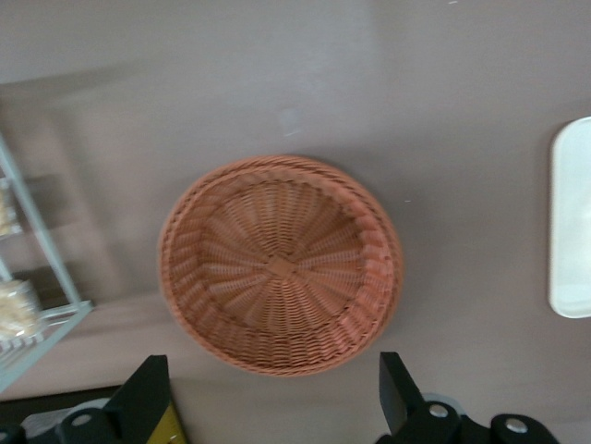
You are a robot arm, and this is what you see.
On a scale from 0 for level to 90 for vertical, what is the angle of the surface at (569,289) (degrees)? ~1°.
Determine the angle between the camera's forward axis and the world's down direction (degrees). ~18°.
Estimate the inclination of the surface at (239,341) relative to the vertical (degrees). ~31°.
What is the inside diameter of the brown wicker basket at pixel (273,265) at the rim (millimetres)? ~274 millimetres.
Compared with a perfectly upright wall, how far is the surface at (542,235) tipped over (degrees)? ~90°.
